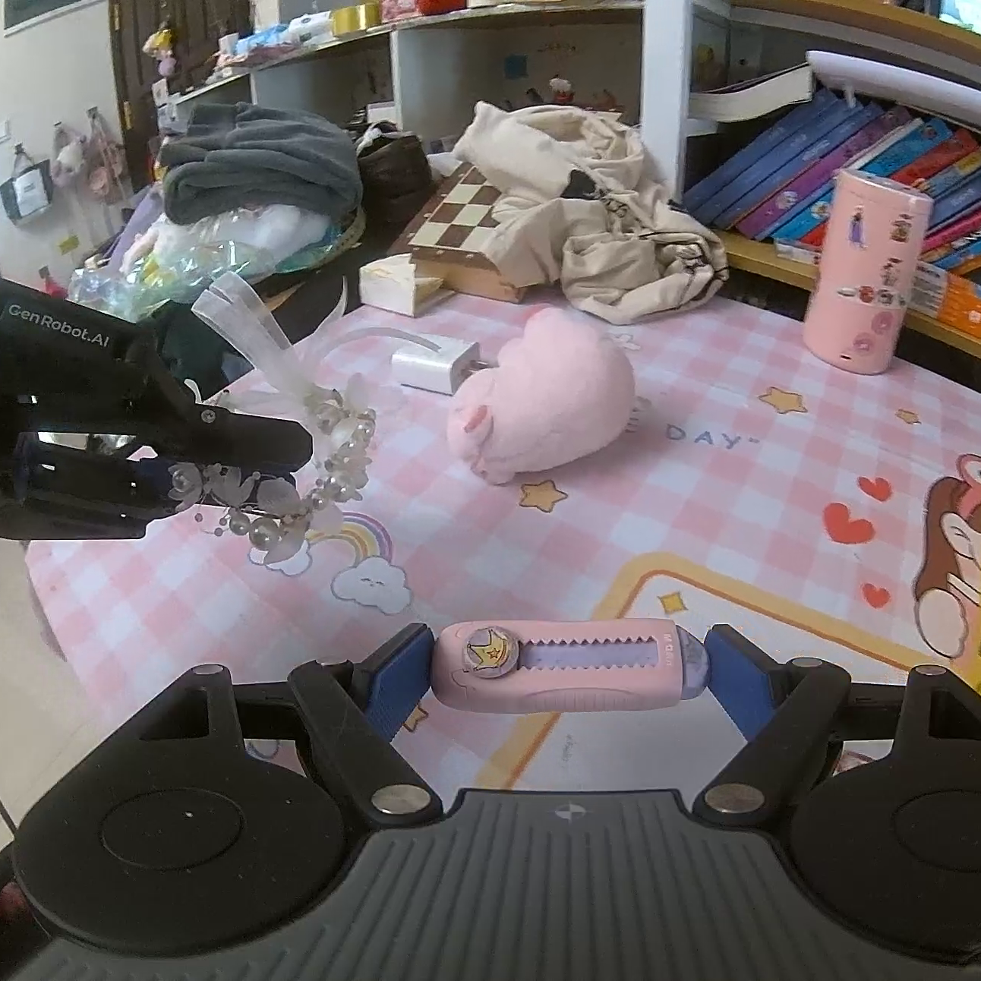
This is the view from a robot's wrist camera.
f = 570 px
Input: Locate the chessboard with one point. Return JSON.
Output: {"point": [457, 221]}
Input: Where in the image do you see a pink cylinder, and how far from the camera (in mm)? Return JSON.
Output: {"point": [863, 270], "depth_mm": 374}
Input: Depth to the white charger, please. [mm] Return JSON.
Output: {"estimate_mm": 377}
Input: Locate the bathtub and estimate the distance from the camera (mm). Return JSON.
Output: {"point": null, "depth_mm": null}
